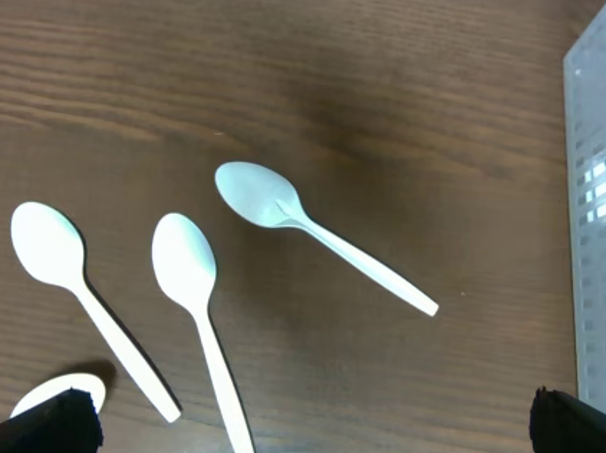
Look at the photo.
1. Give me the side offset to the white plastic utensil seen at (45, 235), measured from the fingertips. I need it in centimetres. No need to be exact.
left: 17
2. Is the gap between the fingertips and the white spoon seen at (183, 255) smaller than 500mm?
yes
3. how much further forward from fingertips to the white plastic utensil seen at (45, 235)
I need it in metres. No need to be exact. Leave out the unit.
0.20
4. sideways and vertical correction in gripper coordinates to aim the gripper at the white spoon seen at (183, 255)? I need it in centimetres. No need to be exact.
left: 8 and down: 6
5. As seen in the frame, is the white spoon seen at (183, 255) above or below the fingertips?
above
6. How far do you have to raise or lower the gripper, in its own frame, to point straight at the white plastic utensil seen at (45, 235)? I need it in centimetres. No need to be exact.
down: 5
